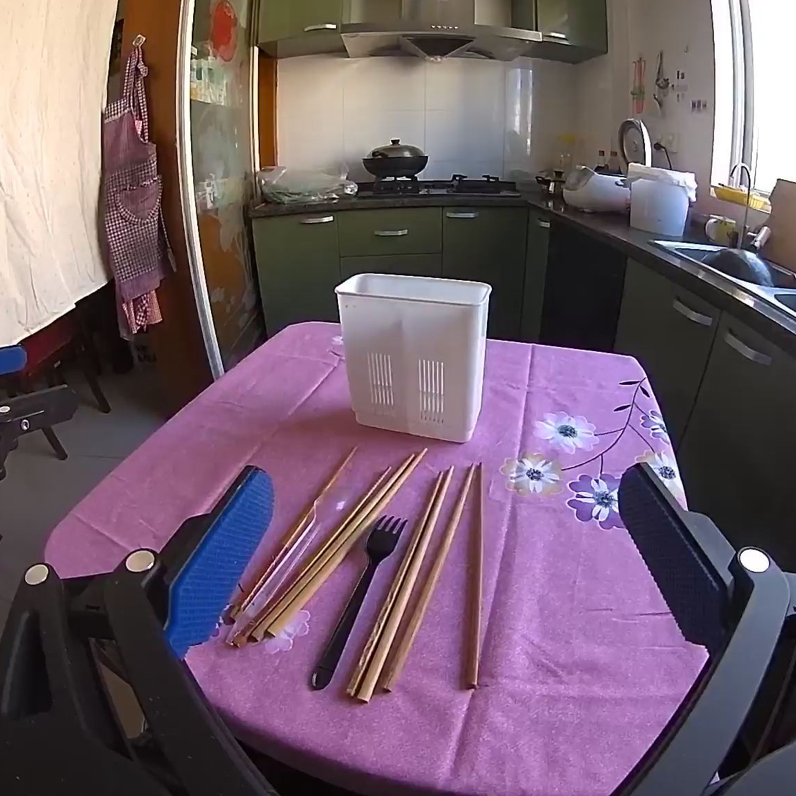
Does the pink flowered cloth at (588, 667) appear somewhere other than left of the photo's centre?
Yes.

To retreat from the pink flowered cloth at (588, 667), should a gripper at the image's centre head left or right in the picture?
Left.

